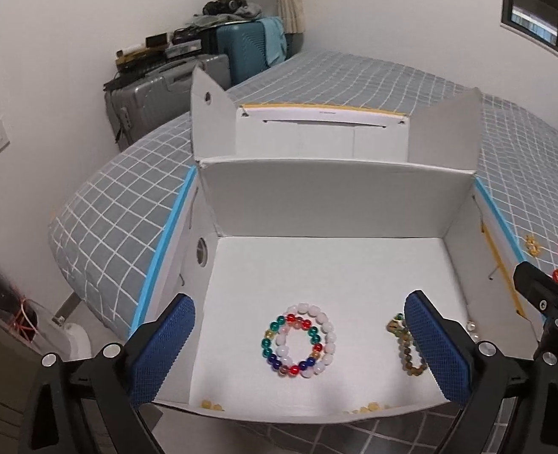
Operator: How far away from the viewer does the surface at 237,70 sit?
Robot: About 35.7 inches.
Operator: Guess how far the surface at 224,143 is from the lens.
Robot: Around 15.4 inches.
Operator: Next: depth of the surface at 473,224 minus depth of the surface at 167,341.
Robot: Depth difference is 6.5 inches.
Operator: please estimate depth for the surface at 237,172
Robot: Estimated at 10.7 inches.
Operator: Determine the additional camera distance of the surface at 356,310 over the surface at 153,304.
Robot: The gap is 4.0 inches.
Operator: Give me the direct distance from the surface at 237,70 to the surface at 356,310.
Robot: It's about 39.2 inches.
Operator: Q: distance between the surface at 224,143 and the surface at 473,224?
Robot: I get 14.6 inches.
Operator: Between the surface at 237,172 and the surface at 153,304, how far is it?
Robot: My estimate is 6.3 inches.
